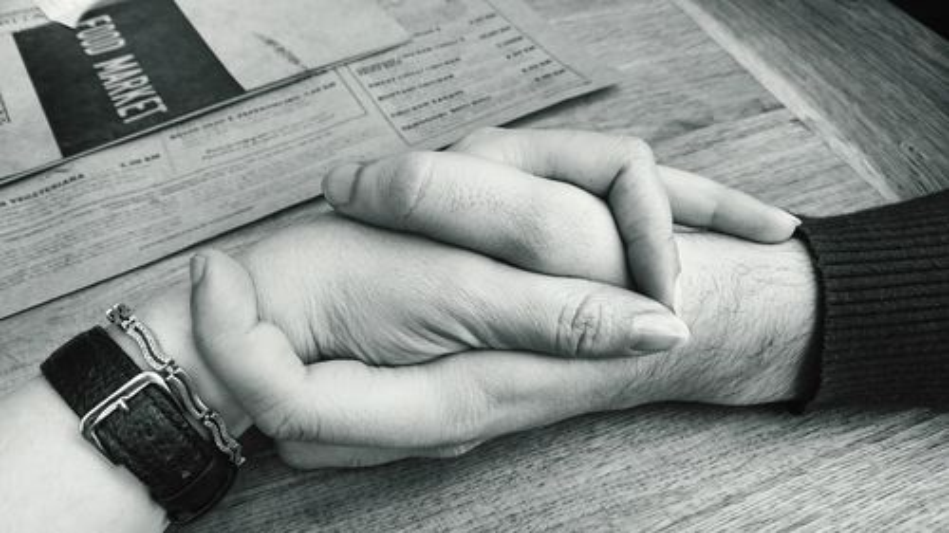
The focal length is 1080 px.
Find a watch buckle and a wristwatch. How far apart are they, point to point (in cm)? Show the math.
Watch buckle: at (118, 404), depth ≈ 28.8 cm
Wristwatch: at (139, 423), depth ≈ 28.7 cm
Gap in the image plane ≈ 0.8 cm
Depth gap = 28.8 - 28.7 = 0.1 cm
Distance = sqrt(gap in the image plane^2 + depth gap^2) = sqrt(0.8^2 + 0.1^2) = 0.8 cm
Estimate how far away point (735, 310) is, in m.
0.328
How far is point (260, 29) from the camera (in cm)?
43.1
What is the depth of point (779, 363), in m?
0.326
